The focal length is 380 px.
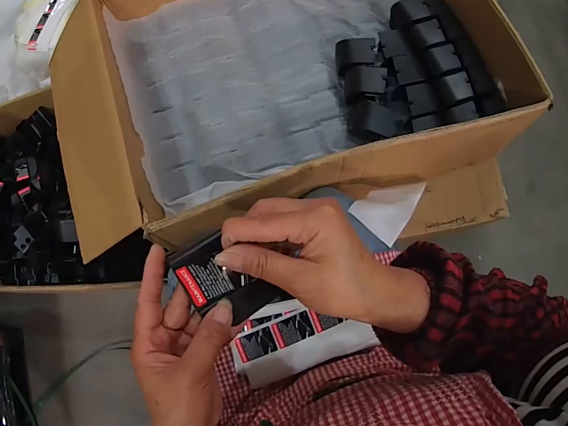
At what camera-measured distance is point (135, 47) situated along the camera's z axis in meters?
0.649

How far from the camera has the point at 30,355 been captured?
0.856 m

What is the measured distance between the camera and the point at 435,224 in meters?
0.698

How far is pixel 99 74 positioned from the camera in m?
0.502

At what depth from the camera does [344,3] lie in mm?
679

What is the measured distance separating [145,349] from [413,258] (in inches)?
9.07

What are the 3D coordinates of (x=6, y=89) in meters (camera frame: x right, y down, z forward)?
(-0.806, -0.392, 0.860)

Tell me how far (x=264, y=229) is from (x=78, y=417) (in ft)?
3.188

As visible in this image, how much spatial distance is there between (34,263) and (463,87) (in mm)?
945

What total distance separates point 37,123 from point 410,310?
97.6cm

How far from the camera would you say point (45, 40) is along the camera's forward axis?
708 millimetres

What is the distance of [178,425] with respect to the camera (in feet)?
0.749

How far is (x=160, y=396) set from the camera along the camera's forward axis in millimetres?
229

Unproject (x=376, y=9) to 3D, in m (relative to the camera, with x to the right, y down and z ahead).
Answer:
(0.218, -0.407, 0.681)

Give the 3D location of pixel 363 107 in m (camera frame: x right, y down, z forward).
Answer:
(0.141, -0.174, 0.609)

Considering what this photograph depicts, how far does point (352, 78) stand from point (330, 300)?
1.602ft

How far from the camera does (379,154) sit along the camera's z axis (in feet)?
1.612
